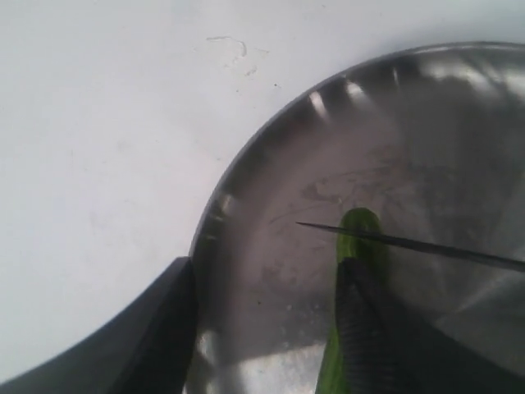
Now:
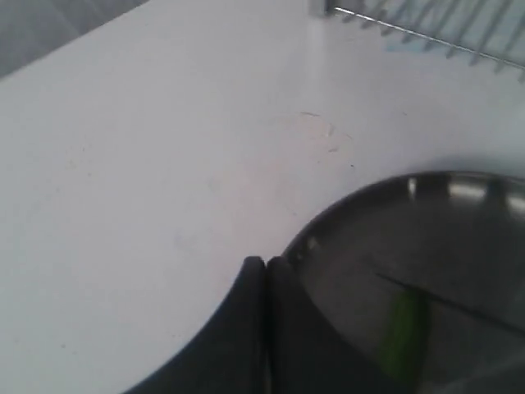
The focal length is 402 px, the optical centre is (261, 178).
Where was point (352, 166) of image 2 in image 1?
[274, 85]
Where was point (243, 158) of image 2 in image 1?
[150, 111]
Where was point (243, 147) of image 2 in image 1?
[148, 98]
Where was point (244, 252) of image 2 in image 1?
[166, 220]
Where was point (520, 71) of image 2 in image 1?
out of view
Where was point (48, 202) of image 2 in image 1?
out of view
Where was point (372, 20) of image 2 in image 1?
out of view
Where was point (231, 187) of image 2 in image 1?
[142, 148]
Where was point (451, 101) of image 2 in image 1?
out of view
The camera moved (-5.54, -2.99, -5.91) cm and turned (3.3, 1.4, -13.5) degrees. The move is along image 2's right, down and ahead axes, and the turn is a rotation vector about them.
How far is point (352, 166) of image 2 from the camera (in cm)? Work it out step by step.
Match in image 1: (274, 85)
Lens distortion: small
Corrected for the turn = (274, 85) rotated by (-3.3, -1.4, 13.5) degrees = (283, 113)
Disparity in x = 283 - 352 = -69 px
Pixels from centre = 283 - 261 = 22 px
Depth = (focal length × move right - pixels from centre × move ahead) / disparity = (402 × (-5.54) - 22 × (-5.91)) / (-69) = (-2227.08 - (-130.02)) / (-69) = -2097.06 / (-69) = 30.4 cm
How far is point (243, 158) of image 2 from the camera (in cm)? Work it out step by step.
Match in image 1: (150, 111)
Lens distortion: small
Corrected for the turn = (150, 111) rotated by (-3.3, -1.4, 13.5) degrees = (157, 109)
Disparity in x = 157 - 243 = -86 px
Pixels from centre = 157 - 261 = -104 px
Depth = (focal length × move right - pixels from centre × move ahead) / disparity = (402 × (-5.54) - (-104) × (-5.91)) / (-86) = (-2227.08 - 614.64) / (-86) = -2841.72 / (-86) = 33.0 cm
